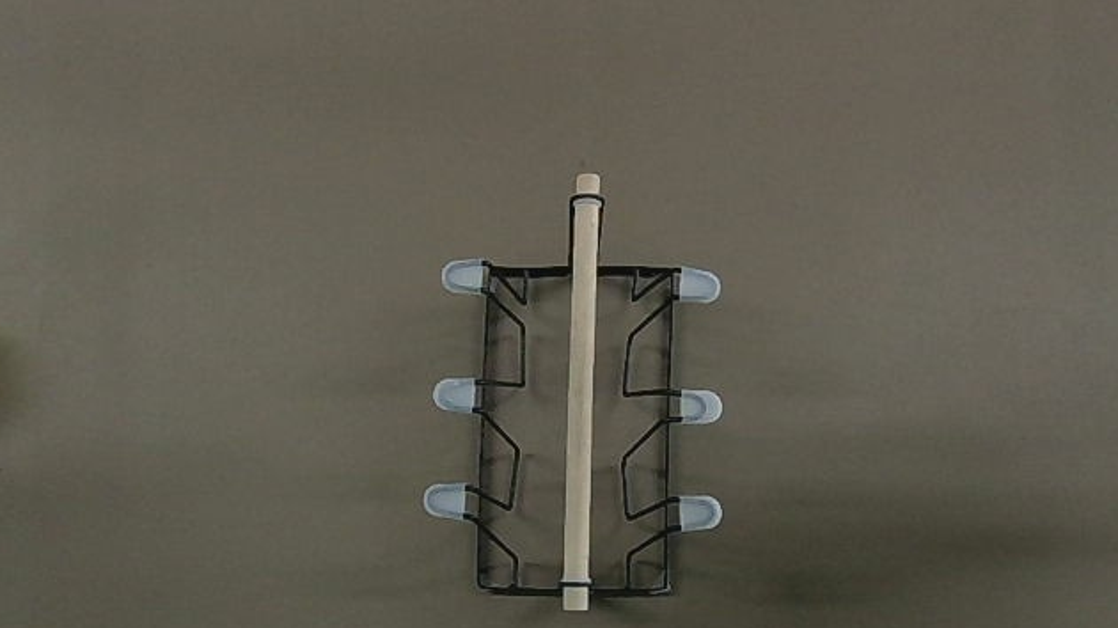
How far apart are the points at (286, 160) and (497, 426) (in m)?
0.250
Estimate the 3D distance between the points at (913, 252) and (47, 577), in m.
0.652
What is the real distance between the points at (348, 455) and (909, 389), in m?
0.397
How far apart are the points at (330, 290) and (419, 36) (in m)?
0.199
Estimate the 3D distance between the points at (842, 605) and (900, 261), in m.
0.250
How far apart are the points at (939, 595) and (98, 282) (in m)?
0.634
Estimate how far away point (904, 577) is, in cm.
84.4
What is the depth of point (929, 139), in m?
0.882
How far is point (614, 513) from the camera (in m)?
0.847
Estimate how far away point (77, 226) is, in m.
0.876
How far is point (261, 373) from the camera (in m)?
0.866
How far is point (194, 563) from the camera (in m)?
0.849
